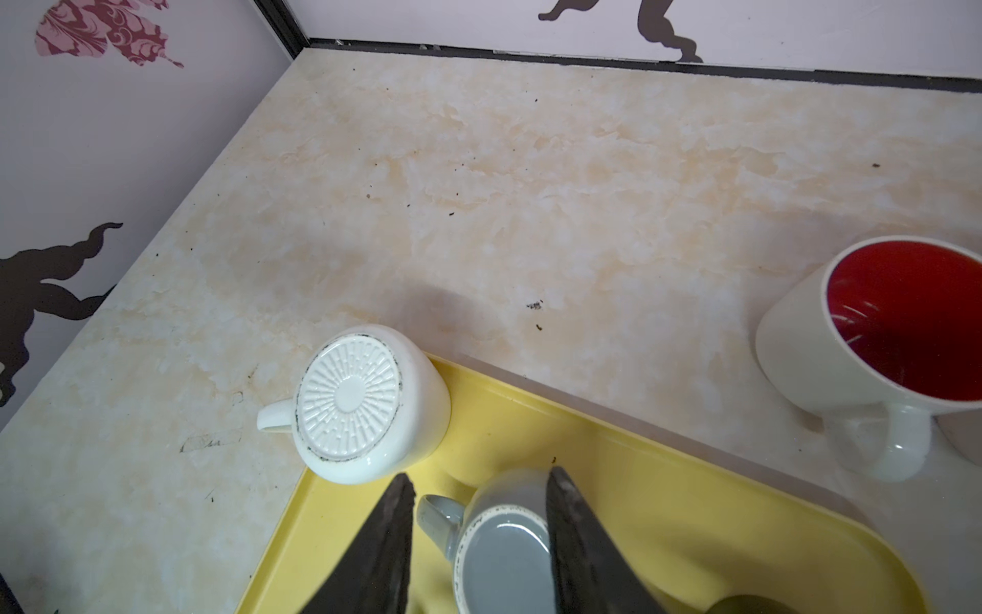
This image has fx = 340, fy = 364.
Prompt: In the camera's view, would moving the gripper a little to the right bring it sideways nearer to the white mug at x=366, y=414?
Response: no

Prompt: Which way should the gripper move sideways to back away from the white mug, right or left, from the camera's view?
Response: right

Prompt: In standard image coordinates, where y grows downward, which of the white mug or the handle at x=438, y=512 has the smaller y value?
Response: the white mug

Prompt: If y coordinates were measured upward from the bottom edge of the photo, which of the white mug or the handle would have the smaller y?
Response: the handle

